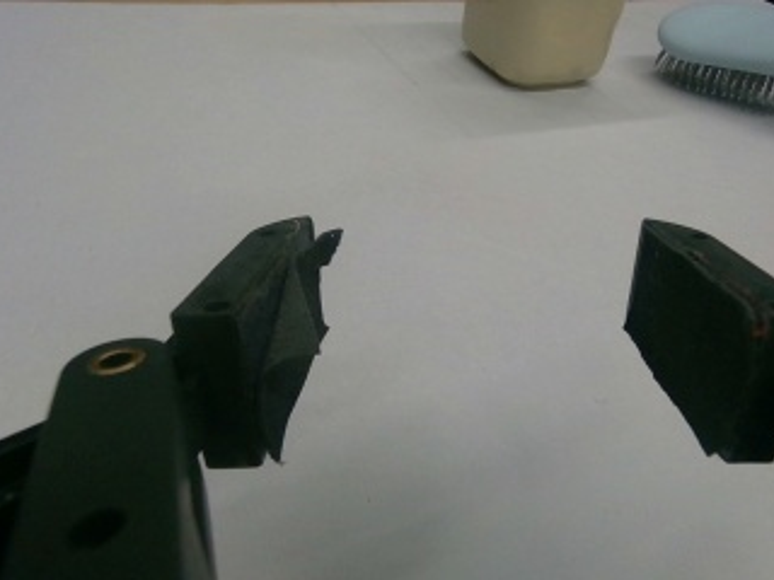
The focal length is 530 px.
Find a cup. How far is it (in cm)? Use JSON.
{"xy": [543, 37], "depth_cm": 31.0}
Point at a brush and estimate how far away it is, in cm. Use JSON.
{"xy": [748, 42], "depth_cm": 35.4}
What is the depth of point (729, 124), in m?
0.348
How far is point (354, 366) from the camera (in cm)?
16.3
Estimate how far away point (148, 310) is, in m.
0.167
